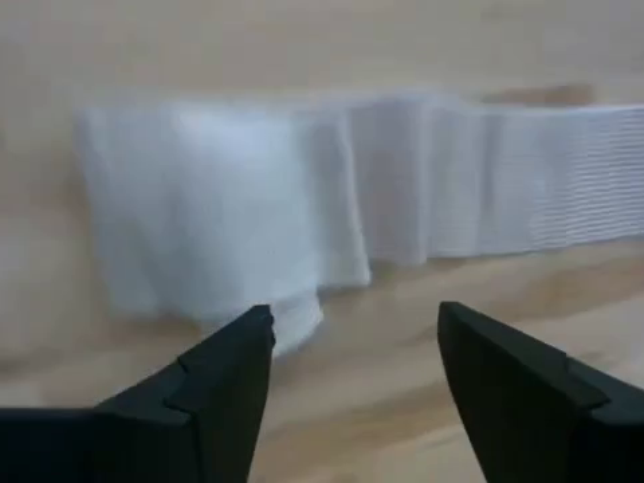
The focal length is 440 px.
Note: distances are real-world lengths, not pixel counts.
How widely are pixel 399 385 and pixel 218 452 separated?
181 mm

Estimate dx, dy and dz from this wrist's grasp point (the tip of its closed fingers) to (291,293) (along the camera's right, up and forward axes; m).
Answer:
(-0.021, -0.003, 0.086)

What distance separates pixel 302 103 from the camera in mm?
188

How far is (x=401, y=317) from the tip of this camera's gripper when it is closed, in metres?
0.119

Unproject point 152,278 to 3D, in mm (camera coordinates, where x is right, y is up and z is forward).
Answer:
(-69, -15, 175)

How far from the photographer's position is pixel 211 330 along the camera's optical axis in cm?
19.0

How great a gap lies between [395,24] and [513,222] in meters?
0.119

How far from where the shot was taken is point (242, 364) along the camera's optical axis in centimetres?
7.3

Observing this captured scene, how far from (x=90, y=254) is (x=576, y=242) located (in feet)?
0.831

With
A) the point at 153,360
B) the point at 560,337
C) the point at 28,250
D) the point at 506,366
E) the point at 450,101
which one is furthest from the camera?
the point at 560,337

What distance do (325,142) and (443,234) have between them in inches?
3.06

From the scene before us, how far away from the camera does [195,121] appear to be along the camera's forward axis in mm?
165

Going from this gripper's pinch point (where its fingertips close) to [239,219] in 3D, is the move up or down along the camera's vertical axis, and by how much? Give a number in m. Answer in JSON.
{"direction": "up", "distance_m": 0.029}

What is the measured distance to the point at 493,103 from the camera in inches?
8.64

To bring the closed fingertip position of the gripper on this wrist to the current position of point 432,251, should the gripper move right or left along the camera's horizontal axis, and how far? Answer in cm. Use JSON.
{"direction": "right", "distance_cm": 4.8}

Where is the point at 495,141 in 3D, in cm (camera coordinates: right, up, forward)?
(8.9, 5.1, 22.4)

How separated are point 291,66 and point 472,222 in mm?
119

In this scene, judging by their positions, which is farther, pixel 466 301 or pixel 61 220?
pixel 466 301

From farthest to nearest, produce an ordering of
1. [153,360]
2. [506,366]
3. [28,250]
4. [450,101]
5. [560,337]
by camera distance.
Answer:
[560,337]
[450,101]
[153,360]
[28,250]
[506,366]

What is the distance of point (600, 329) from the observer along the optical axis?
10.68 inches

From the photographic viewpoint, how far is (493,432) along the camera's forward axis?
0.260 feet

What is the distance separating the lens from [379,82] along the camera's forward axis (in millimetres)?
198

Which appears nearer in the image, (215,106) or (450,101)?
(215,106)

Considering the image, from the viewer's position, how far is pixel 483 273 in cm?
23.5

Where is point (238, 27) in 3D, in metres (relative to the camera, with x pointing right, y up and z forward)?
(-0.034, 0.087, 0.175)

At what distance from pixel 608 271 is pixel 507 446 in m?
0.238
